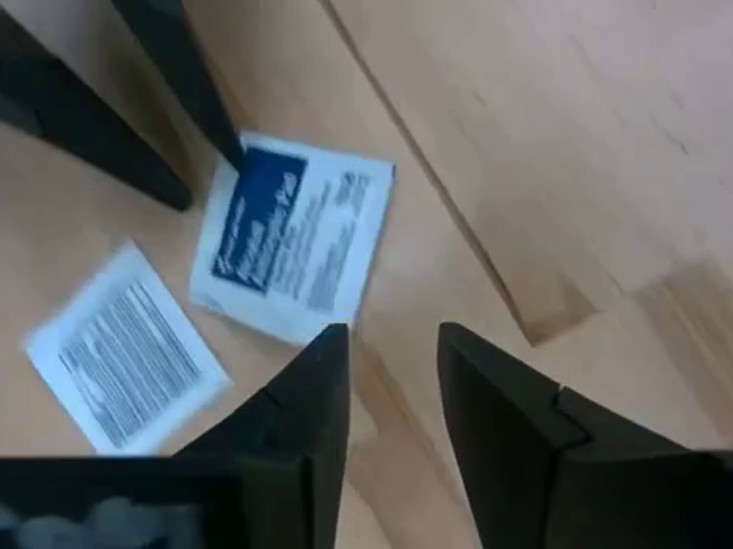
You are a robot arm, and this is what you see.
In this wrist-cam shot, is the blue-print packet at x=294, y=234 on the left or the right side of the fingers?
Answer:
left
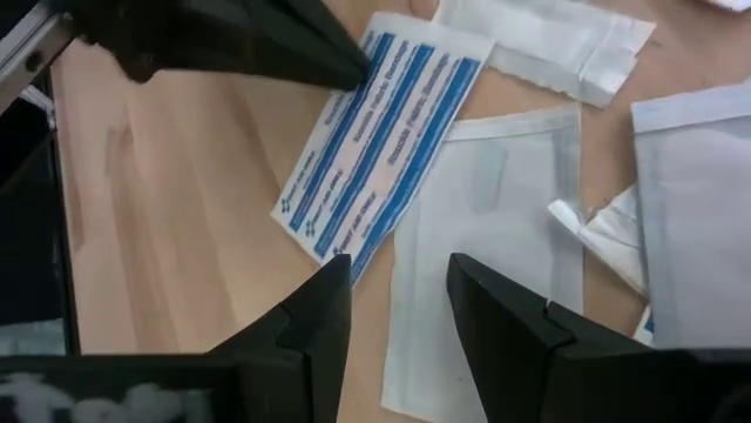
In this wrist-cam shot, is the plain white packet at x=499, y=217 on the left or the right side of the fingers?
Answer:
right
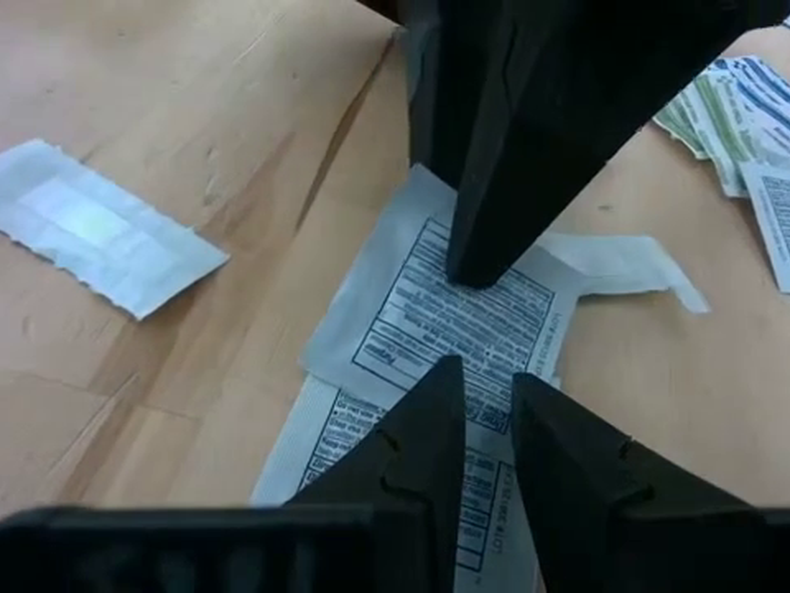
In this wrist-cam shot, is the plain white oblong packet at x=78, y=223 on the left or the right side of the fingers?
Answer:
left
